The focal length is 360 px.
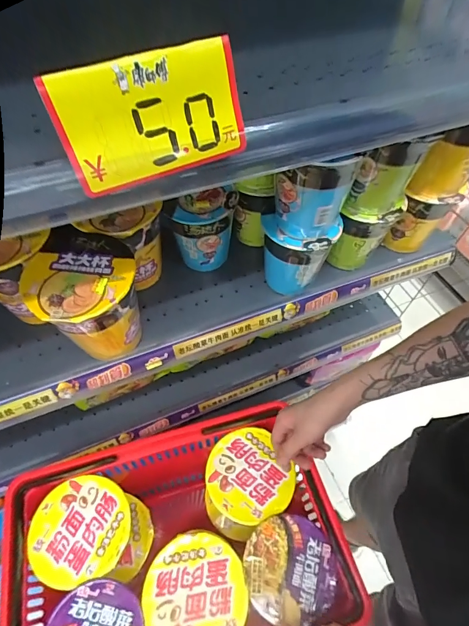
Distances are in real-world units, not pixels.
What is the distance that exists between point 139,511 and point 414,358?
1.787 feet

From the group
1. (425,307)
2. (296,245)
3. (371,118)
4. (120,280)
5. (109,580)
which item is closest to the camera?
(371,118)

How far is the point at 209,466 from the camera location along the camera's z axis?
60.4cm

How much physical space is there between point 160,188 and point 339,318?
62.0cm

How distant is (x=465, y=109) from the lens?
1.190 ft

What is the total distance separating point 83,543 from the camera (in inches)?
21.04

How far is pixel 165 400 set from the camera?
710 mm

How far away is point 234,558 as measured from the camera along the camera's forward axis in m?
0.524

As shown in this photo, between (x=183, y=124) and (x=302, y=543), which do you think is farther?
(x=302, y=543)

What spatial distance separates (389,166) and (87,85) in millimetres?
331

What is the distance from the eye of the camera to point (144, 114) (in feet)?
0.811

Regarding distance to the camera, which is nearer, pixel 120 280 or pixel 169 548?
pixel 120 280

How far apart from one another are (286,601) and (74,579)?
0.299m

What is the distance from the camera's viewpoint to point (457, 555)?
1.094 feet

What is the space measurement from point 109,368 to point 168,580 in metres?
0.318

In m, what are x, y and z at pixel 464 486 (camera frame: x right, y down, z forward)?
(0.216, 0.163, 0.336)

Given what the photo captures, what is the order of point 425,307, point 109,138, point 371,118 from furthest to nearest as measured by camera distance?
point 425,307
point 371,118
point 109,138

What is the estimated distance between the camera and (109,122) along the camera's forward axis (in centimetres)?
24.3

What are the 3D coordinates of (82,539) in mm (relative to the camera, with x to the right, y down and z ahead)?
(-227, 339, 537)

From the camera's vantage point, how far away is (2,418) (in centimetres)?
44.7

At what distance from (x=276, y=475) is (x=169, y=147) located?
20.66 inches

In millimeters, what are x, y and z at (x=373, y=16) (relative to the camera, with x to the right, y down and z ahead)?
(248, -530, 640)

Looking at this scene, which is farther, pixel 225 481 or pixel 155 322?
pixel 225 481
